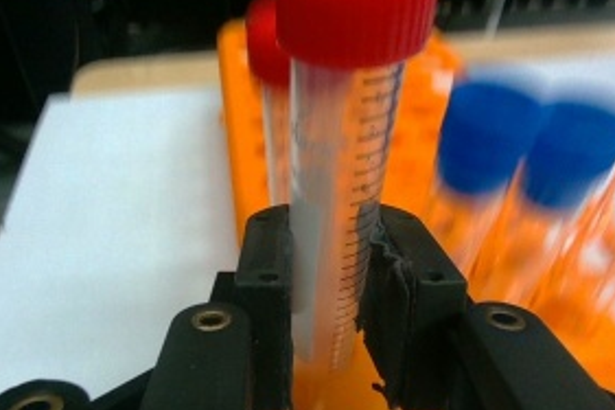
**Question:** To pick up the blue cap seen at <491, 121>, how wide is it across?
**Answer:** about 1.4 cm

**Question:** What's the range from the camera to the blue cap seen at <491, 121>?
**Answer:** about 7.6 cm

